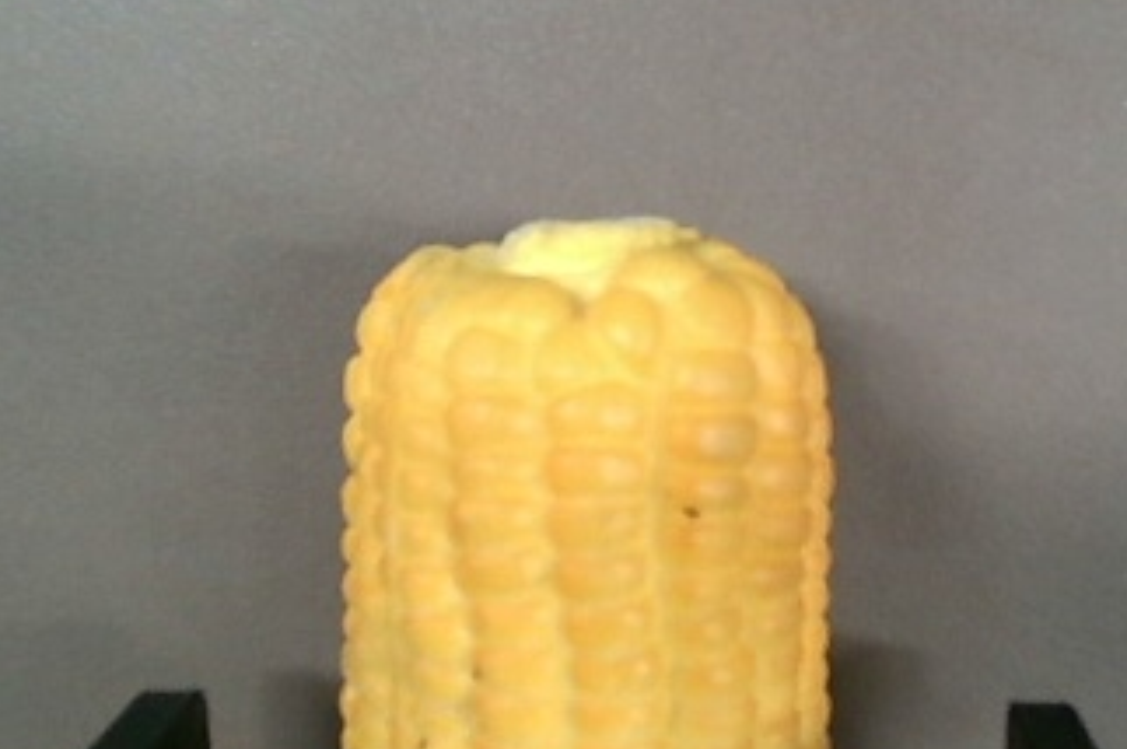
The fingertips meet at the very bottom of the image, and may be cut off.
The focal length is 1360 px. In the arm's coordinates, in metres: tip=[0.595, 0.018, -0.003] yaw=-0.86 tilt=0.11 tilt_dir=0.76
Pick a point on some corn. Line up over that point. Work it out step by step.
Corn: at (589, 638)
Spot straight below the gripper: (619, 732)
Gap right in the picture ≈ 0.000 m
Gap up in the picture ≈ 0.024 m
Picture right, in the arm's axes = (cos(yaw), sin(yaw)) = (cos(-0.86), sin(-0.86)) = (0.652, -0.758)
Picture up, in the arm's axes = (-sin(yaw), cos(yaw)) = (0.758, 0.652)
Move = gap right · picture right + gap up · picture up = 0.000 · (0.652, -0.758) + 0.024 · (0.758, 0.652) = (0.018, 0.016) m
Goal = tip + move = (0.595, 0.018) + (0.018, 0.016) = (0.613, 0.034) m
Length of the move = √(0.018² + 0.016²) = 0.024 m
Lined up before the move (within 0.02 m)? 0.024 ≥ 0.02, so no
